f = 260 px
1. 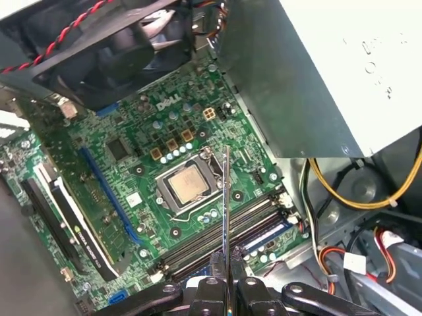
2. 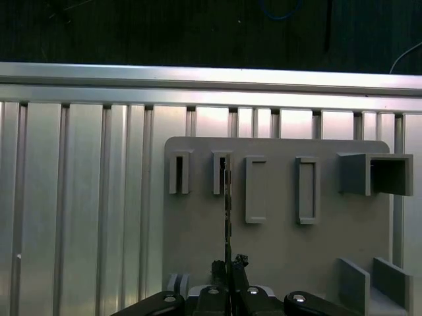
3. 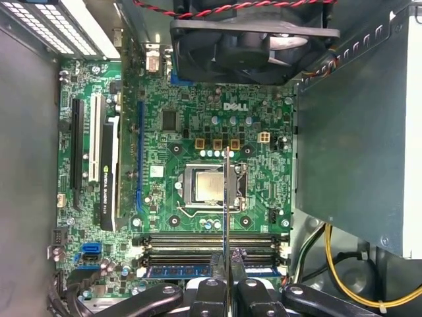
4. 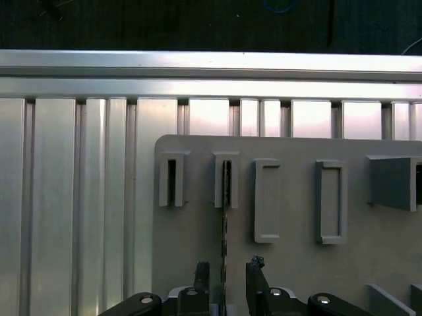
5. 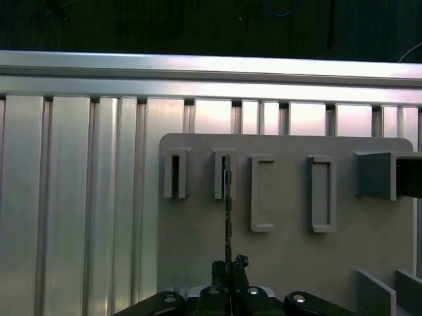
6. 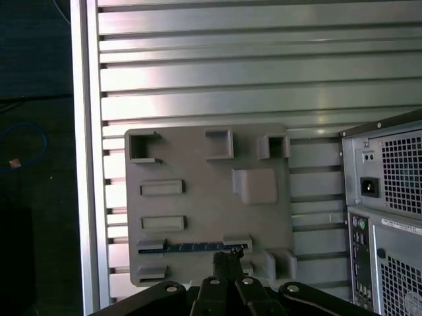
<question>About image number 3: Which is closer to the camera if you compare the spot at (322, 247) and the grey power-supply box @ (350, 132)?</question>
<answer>the grey power-supply box @ (350, 132)</answer>
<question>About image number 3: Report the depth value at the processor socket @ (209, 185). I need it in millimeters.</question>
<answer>about 270mm</answer>
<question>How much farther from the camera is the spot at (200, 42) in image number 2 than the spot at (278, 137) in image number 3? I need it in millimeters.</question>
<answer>796mm</answer>
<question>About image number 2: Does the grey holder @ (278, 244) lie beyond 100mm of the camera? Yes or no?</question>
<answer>yes</answer>
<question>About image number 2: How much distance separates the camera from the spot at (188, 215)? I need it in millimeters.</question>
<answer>about 237mm</answer>
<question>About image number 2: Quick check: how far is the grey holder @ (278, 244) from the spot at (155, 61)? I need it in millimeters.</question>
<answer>about 1008mm</answer>
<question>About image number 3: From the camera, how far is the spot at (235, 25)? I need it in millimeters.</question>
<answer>about 132mm</answer>
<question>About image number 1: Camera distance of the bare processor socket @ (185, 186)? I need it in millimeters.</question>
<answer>about 266mm</answer>
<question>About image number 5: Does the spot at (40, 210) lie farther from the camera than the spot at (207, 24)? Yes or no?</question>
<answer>no</answer>
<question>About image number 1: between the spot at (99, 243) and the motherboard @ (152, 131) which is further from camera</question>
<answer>the motherboard @ (152, 131)</answer>
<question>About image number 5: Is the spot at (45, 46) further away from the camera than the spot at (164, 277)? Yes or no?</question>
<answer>yes</answer>
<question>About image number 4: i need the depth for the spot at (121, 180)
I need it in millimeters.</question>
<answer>about 198mm</answer>
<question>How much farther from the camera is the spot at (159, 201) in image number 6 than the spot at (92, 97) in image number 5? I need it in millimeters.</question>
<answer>126mm</answer>
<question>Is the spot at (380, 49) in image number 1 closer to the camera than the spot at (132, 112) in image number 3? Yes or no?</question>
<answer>yes</answer>
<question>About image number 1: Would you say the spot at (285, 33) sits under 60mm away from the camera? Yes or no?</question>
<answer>no</answer>
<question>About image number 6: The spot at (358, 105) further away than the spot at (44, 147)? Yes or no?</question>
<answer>no</answer>
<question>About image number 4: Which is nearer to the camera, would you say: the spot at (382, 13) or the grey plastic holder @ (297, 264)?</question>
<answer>the grey plastic holder @ (297, 264)</answer>
